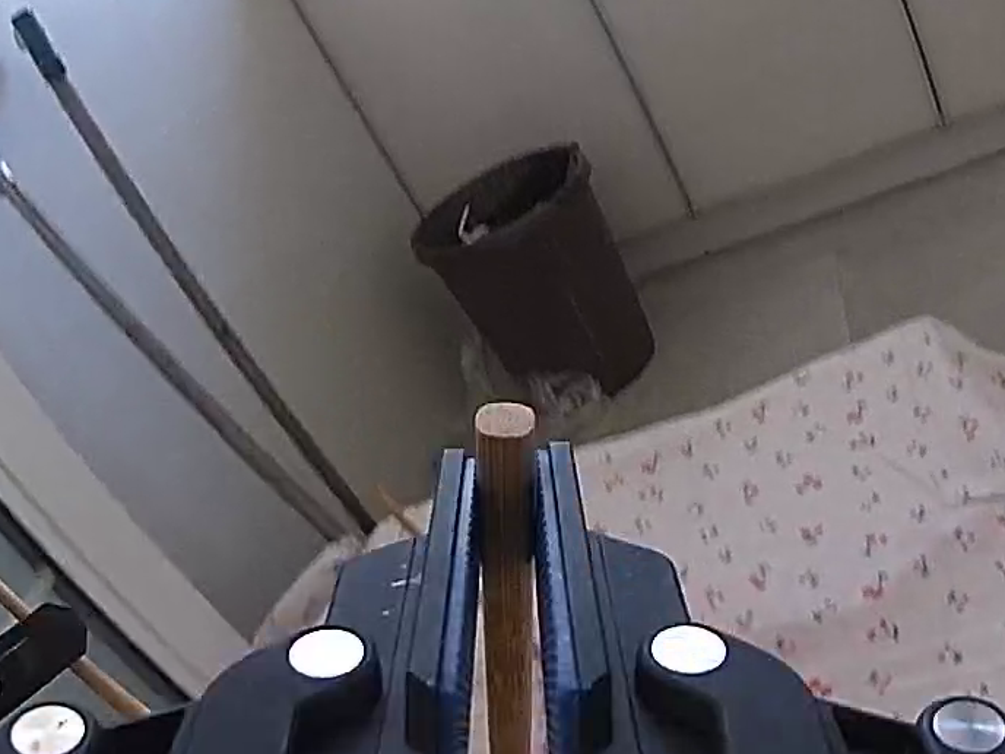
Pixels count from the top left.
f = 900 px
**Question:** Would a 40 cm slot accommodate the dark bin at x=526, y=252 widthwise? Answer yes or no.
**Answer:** yes

